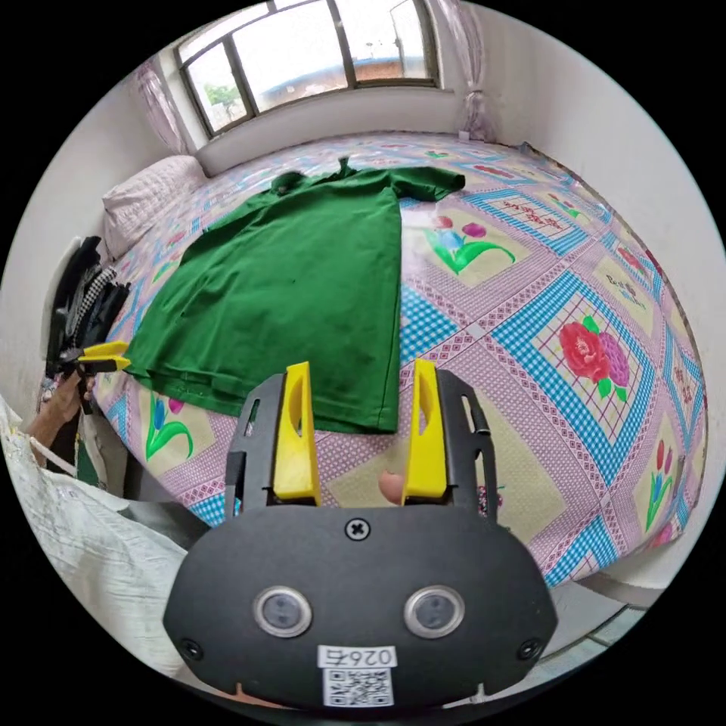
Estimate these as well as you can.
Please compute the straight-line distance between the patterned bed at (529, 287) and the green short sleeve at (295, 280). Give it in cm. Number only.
31.9
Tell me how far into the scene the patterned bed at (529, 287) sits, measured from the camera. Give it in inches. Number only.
8.9
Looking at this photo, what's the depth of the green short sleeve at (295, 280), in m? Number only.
0.260
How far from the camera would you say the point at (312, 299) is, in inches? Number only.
9.5
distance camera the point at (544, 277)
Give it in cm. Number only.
22.9
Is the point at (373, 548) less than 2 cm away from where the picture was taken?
no
